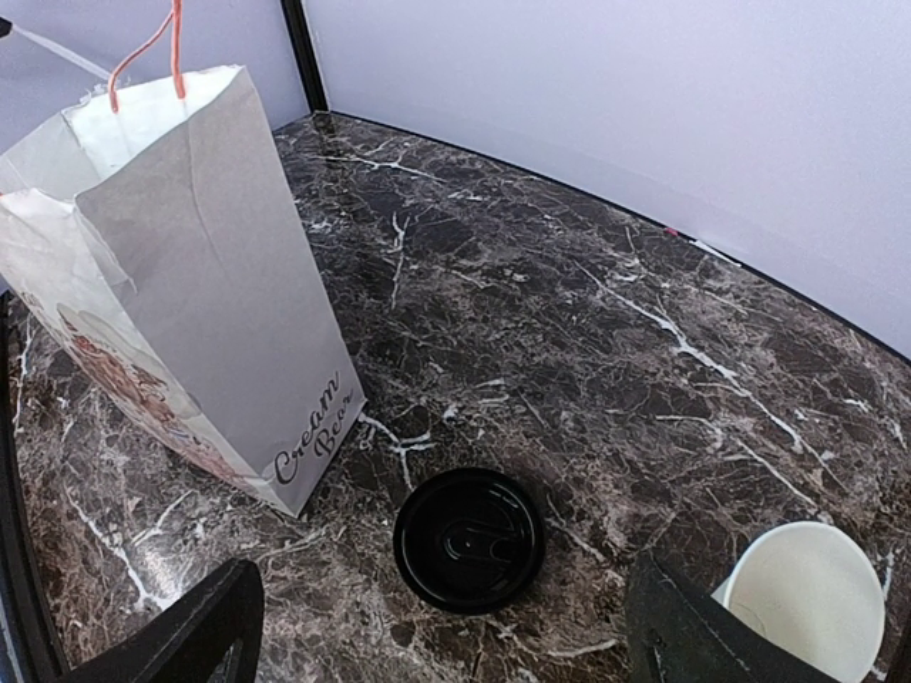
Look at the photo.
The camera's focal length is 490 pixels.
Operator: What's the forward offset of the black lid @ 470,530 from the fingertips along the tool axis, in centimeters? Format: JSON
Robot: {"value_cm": 14.8}
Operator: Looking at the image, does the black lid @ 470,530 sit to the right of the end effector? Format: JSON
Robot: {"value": true}
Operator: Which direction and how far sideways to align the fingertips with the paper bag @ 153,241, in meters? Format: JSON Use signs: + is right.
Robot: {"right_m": -0.116}
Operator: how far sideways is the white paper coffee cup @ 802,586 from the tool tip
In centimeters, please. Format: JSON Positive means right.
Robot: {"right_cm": 17.5}
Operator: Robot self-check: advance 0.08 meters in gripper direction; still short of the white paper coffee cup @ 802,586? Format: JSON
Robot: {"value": false}
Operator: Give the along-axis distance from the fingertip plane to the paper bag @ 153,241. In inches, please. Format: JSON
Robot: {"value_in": 4.2}
